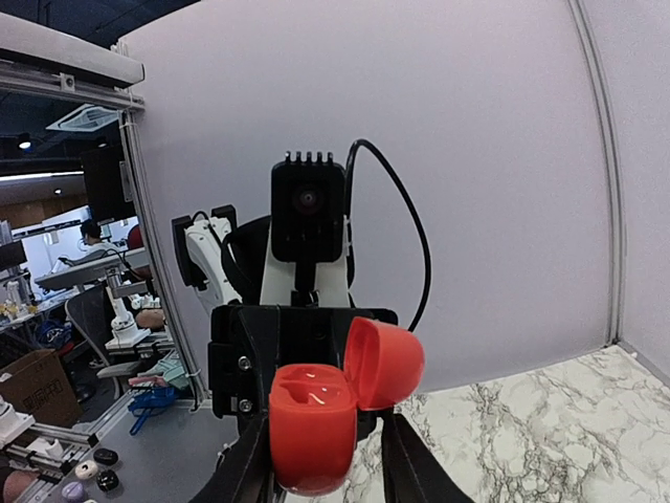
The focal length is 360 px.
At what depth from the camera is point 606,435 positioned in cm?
40.0

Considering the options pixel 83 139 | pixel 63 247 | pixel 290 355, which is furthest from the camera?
pixel 83 139

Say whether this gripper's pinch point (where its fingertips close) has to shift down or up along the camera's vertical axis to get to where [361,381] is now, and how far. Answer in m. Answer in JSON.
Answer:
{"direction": "up", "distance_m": 0.018}

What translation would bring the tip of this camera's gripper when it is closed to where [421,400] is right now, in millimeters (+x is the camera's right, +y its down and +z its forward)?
(188, 249, 565)

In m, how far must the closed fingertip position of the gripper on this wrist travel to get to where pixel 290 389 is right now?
0.021

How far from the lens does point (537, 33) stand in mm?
567

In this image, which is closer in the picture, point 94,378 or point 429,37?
point 429,37

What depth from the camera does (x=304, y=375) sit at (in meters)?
0.094

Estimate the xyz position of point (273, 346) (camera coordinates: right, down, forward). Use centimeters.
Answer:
(-2.3, 4.2, 15.3)

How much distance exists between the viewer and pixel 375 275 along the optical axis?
2.342 feet

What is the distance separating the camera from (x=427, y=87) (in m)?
0.627

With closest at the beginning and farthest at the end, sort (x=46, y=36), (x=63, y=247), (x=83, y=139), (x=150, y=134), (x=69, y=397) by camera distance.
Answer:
(x=46, y=36) → (x=150, y=134) → (x=69, y=397) → (x=63, y=247) → (x=83, y=139)

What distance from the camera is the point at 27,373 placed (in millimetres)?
1824

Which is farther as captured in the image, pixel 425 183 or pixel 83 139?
pixel 83 139

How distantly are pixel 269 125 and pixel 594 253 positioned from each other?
2.474 feet

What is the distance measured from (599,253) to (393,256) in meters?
0.485

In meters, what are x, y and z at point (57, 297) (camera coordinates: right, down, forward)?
(-2.691, 0.477, 2.896)

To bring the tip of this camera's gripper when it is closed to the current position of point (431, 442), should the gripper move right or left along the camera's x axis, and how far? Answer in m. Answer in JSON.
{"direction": "right", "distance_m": 0.177}

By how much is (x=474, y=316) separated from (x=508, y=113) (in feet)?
1.392

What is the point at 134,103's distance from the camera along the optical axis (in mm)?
668

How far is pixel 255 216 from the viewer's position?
719mm

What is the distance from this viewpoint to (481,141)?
2.094ft

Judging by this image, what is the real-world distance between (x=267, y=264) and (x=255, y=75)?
59.6cm

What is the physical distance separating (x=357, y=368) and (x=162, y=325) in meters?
1.433

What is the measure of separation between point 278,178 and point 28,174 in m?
5.469

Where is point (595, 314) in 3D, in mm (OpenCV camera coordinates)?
(634, 155, 680)
